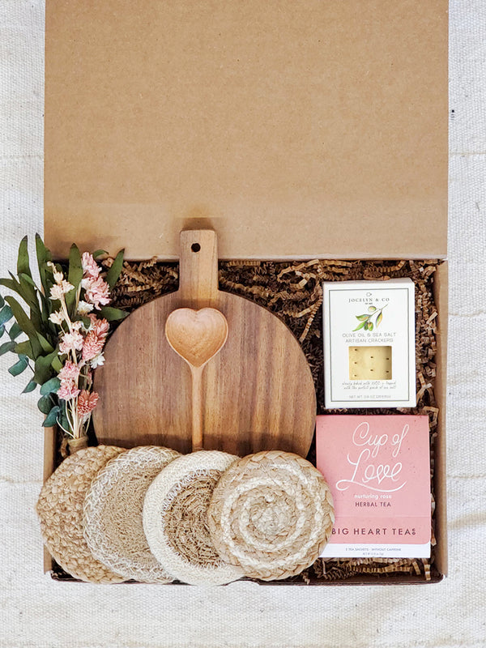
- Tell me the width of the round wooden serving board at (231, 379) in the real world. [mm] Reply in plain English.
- Around 179 millimeters across.
